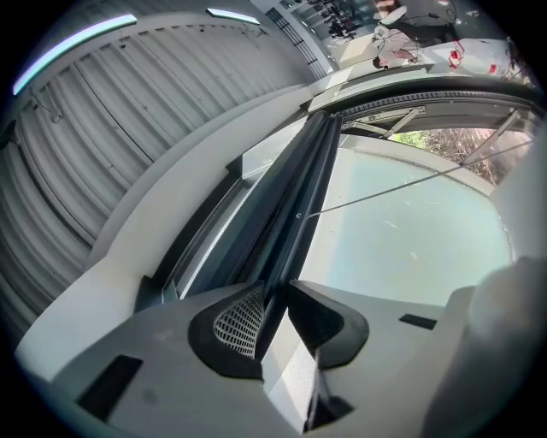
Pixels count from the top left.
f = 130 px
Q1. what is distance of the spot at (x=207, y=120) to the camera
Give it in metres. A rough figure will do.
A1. 1.03

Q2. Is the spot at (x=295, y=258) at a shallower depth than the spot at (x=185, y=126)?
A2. yes

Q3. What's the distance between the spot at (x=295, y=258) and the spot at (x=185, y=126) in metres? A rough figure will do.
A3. 1.47

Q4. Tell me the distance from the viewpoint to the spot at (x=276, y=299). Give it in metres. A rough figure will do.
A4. 0.10

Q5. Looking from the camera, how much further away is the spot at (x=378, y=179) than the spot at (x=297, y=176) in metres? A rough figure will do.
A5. 0.12

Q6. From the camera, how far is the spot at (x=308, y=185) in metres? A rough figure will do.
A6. 0.15

